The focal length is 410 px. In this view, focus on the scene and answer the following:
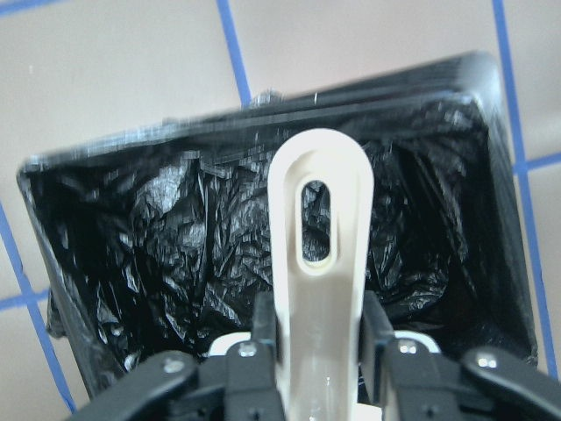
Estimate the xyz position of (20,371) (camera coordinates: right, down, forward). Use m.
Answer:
(-0.259, 0.157, 0.395)

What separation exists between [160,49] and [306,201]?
7.10 inches

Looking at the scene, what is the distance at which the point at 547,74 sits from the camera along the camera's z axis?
37.3cm

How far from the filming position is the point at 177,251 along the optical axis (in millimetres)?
346

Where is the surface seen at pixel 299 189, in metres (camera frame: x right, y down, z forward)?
(0.004, -0.007, 0.141)

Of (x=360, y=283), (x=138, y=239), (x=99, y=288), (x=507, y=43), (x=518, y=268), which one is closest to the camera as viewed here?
(x=360, y=283)

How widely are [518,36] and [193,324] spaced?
388mm

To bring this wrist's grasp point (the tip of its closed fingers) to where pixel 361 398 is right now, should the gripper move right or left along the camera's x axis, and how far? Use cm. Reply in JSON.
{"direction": "right", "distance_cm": 2.9}

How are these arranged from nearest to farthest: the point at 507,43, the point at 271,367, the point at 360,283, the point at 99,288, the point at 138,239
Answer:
the point at 271,367, the point at 360,283, the point at 99,288, the point at 138,239, the point at 507,43

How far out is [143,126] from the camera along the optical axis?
36.1 cm

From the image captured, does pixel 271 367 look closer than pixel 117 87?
Yes

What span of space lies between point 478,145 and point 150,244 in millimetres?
260

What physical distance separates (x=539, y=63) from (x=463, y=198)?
0.179 meters

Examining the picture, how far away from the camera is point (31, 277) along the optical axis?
0.381m

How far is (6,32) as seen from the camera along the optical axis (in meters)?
0.341

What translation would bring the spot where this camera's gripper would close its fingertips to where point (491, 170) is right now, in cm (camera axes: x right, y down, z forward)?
(12.3, -6.4, 11.1)

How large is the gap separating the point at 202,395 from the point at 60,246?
233mm

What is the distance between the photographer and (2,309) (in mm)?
386

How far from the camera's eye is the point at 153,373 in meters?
0.098

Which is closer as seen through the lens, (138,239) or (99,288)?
(99,288)

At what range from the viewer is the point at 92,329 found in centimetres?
30.0

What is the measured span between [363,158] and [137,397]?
0.289 ft

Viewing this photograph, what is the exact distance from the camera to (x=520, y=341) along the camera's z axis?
0.296m

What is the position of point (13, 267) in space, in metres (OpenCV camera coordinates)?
(-0.254, 0.054, 0.378)

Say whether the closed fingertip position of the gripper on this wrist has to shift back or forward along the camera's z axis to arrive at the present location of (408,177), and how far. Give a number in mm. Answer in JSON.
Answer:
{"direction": "forward", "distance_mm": 160}

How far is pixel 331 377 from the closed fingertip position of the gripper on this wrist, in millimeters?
30

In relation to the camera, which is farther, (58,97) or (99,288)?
(58,97)
